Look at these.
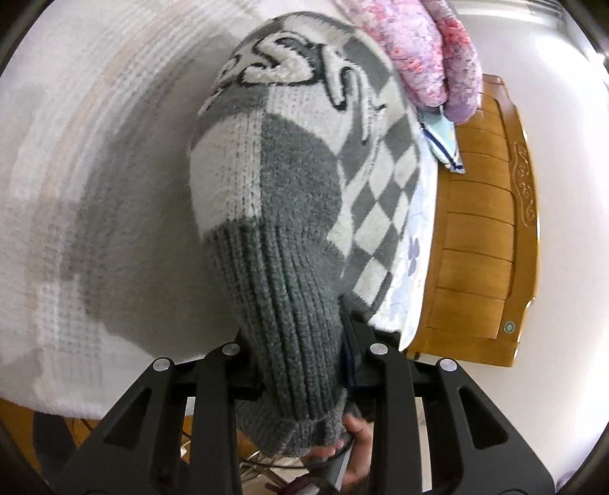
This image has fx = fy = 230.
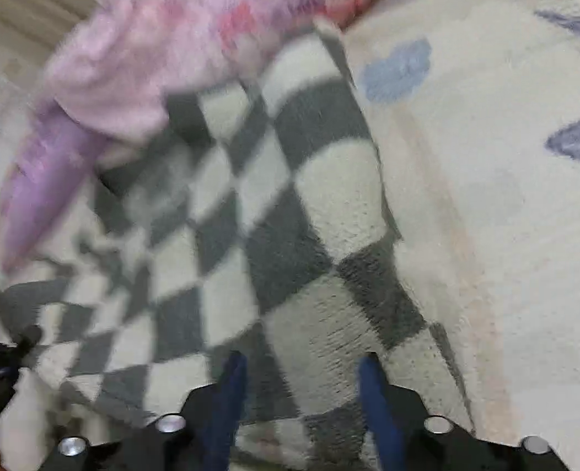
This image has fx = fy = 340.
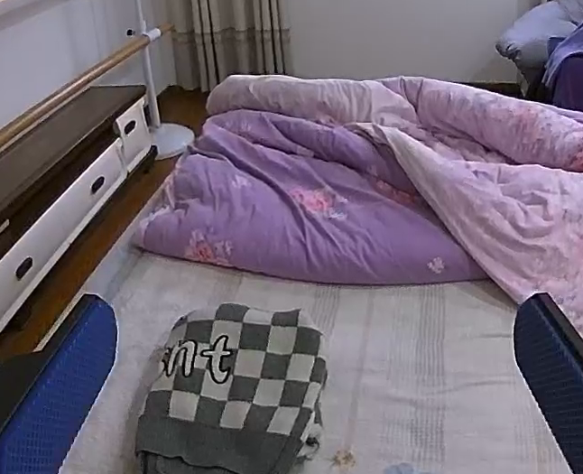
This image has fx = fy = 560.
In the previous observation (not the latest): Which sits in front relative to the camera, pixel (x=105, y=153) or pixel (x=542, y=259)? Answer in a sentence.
In the depth comparison of pixel (x=105, y=153) and pixel (x=542, y=259), the closer one is pixel (x=542, y=259).
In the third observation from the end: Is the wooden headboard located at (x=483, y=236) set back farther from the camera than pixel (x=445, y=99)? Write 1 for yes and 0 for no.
1
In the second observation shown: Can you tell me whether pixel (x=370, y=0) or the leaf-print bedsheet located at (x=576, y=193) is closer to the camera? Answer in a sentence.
Comparing how far pixel (x=370, y=0) and the leaf-print bedsheet located at (x=576, y=193) are from the camera, the nearer is the leaf-print bedsheet located at (x=576, y=193).
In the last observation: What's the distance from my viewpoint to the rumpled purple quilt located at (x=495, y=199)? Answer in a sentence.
The rumpled purple quilt located at (x=495, y=199) lies at roughly 44.1 inches from the camera.
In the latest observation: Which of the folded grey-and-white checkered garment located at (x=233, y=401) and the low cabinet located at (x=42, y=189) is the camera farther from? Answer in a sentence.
Given the folded grey-and-white checkered garment located at (x=233, y=401) and the low cabinet located at (x=42, y=189), the farther one from the lens is the low cabinet.
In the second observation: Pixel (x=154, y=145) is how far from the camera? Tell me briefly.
The camera is separated from pixel (x=154, y=145) by 15.1 inches.
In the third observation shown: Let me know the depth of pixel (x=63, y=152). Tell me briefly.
The camera is separated from pixel (x=63, y=152) by 82.0 inches.
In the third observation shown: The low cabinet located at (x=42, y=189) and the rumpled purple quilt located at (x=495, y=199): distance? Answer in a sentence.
The vector from the low cabinet located at (x=42, y=189) to the rumpled purple quilt located at (x=495, y=199) has a length of 64.3 inches.
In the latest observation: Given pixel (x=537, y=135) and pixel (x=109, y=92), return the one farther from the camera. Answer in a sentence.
Comparing pixel (x=537, y=135) with pixel (x=109, y=92), the object at greater depth is pixel (x=109, y=92).
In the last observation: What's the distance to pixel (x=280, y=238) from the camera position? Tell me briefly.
Pixel (x=280, y=238) appears at a camera distance of 47.7 inches.
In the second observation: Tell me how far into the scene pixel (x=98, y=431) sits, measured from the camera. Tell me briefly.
The z-distance from the camera to pixel (x=98, y=431) is 10.5 inches.
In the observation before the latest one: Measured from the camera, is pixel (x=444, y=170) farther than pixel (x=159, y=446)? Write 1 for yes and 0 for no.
1
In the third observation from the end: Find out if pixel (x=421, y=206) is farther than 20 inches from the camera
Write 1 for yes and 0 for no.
1
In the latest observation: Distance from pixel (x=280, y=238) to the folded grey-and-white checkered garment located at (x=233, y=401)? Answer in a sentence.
From the folded grey-and-white checkered garment located at (x=233, y=401) to pixel (x=280, y=238) it is 18.0 inches.
